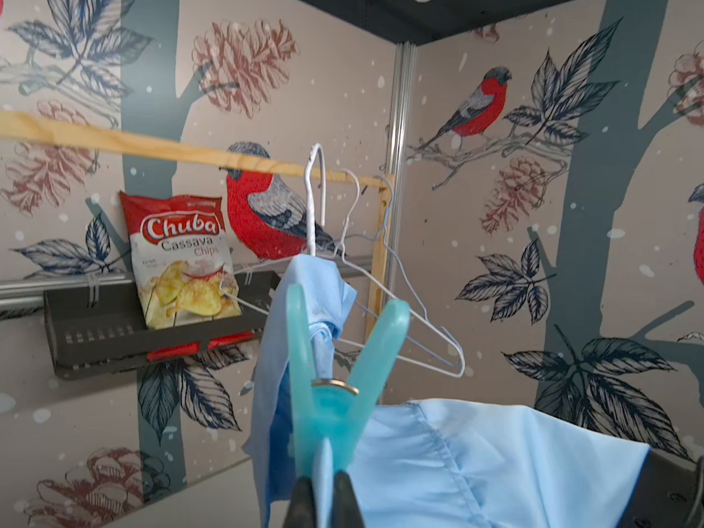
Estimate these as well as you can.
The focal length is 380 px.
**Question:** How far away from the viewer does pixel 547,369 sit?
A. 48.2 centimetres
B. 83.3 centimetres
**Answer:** B

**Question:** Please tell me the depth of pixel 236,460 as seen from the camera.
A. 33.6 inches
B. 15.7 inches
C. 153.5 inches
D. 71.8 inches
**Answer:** A

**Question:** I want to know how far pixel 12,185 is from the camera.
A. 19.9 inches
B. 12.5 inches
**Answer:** A

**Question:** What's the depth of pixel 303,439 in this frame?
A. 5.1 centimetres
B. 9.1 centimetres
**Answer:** B

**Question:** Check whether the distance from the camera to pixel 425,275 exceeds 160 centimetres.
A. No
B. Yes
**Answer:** A

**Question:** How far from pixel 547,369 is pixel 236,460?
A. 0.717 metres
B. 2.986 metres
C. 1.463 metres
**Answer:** A

